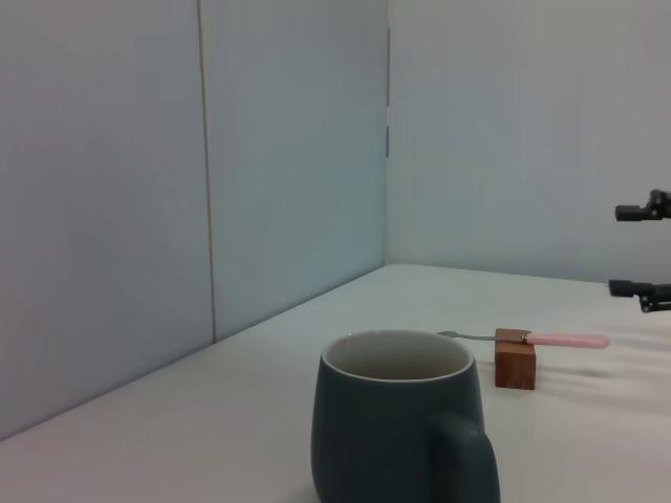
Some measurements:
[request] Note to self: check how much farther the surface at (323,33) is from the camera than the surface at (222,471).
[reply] 34.4 centimeters
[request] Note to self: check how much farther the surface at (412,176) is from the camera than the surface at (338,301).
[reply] 16.6 centimeters
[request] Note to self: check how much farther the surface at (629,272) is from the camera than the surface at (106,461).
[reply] 42.7 centimeters
